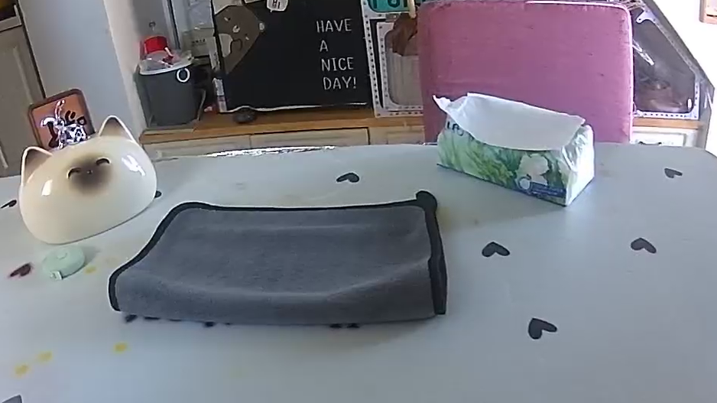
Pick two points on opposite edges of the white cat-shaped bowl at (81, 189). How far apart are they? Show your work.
True size: about 10.8 cm
Edges: (69, 145), (103, 231)
Size in the image = sqrt((103 - 69)^2 + (231 - 145)^2) = 92 px
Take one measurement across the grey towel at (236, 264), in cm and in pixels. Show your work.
True size: about 29.5 cm
Edges: (115, 270), (443, 255)
Size in the image = sqrt((443 - 115)^2 + (270 - 255)^2) = 328 px
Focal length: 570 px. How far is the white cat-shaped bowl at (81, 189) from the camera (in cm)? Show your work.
Distance from the camera = focal length * true size / size in the image = 570 * 10.8 / 92 = 66.9 cm
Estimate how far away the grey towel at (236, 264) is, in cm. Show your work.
Distance from the camera = focal length * true size / size in the image = 570 * 29.5 / 328 = 51.3 cm
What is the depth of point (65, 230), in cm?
63.4
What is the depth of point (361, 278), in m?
0.479
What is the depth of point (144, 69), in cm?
223.6
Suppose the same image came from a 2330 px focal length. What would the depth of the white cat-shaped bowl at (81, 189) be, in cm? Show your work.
Distance from the camera = focal length * true size / size in the image = 2330 * 10.8 / 92 = 273.5 cm
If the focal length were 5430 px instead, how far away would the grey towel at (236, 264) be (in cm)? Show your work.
Distance from the camera = focal length * true size / size in the image = 5430 * 29.5 / 328 = 488.4 cm
